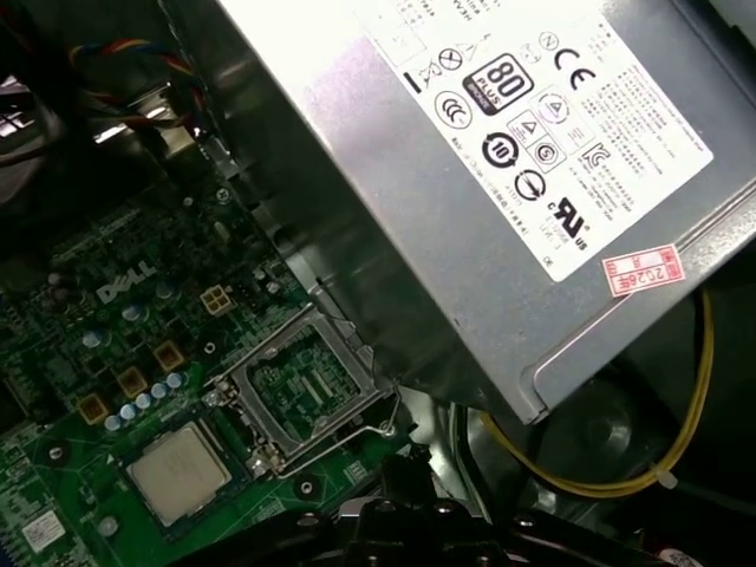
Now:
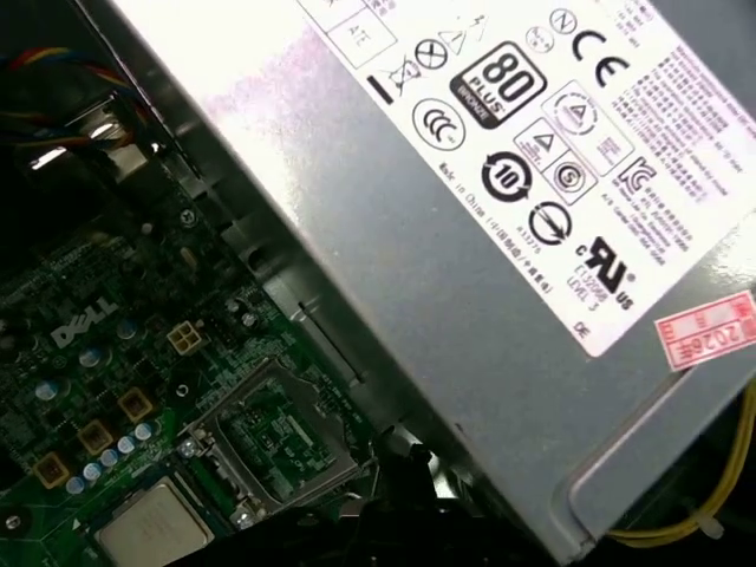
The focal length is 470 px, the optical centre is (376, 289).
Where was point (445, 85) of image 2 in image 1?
[459, 82]
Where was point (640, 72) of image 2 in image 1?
[604, 81]
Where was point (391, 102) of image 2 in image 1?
[420, 91]
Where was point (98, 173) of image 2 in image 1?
[151, 148]
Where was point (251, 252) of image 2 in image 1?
[276, 230]
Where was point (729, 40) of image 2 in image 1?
[671, 62]
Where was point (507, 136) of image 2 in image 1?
[502, 121]
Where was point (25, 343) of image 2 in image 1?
[75, 296]
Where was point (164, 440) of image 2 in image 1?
[191, 390]
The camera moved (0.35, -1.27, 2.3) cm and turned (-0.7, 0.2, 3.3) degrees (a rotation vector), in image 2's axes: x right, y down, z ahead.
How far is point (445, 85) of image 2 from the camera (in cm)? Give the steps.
Match in image 1: (459, 82)
Lens distortion: small
Corrected for the turn = (459, 82) rotated by (0.7, -0.2, -3.3) degrees = (445, 71)
Shift in y = 71 - 85 = -14 px
Pixels from centre = 71 - 289 = -218 px
Depth = (focal length × move down - pixels from centre × move ahead) / shift = (470 × (-1.27) - (-218) × 2.3) / (-14) = (-596.9 - (-501.4)) / (-14) = -95.5 / (-14) = 6.8 cm
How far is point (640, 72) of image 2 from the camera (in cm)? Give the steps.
Match in image 1: (604, 81)
Lens distortion: small
Corrected for the turn = (604, 81) rotated by (0.7, -0.2, -3.3) degrees = (591, 62)
Shift in x = 591 - 640 = -49 px
Pixels from centre = 591 - 376 = 215 px
Depth = (focal length × move right - pixels from centre × move ahead) / shift = (470 × 0.35 - 215 × 2.3) / (-49) = (164.5 - 494.5) / (-49) = -330 / (-49) = 6.7 cm
